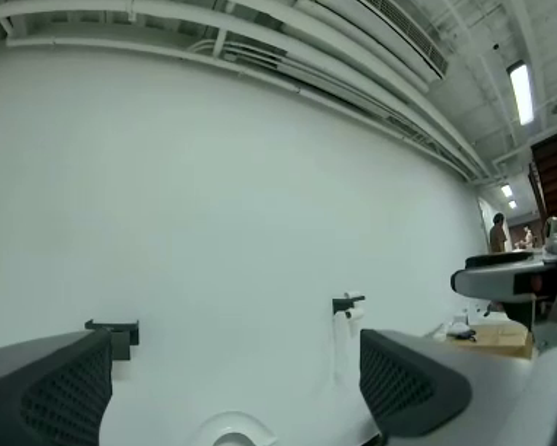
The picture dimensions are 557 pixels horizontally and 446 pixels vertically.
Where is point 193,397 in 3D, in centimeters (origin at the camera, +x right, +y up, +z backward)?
(-31.2, -69.3, -67.6)

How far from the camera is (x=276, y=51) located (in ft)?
4.086

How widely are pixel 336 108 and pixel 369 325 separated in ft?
5.107

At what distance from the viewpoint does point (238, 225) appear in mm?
992

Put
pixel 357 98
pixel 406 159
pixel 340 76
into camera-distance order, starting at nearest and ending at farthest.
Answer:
pixel 340 76, pixel 357 98, pixel 406 159

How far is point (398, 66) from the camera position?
1.386m

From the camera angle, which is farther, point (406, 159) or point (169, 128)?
point (406, 159)

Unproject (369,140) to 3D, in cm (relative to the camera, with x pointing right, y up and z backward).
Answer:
(81.9, 72.6, -186.9)

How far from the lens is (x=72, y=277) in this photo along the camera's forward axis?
22.66 inches

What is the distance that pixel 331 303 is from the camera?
114.9 centimetres

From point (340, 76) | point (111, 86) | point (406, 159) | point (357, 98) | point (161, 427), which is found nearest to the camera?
point (161, 427)

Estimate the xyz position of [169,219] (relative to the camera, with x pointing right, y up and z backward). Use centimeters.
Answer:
(-44.9, 1.8, -83.7)

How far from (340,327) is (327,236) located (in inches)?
19.67

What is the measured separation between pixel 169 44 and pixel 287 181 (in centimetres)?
122.1

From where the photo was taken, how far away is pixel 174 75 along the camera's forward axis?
105.3cm

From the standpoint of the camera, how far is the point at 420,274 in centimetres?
172.8

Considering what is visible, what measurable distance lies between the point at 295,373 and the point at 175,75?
174.2cm

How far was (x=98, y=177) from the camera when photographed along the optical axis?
0.718 metres

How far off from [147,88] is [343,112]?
59.95 inches

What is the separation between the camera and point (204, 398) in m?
0.696

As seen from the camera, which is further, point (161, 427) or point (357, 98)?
point (357, 98)

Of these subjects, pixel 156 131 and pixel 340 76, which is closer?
pixel 156 131

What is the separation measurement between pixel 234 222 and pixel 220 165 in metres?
0.298
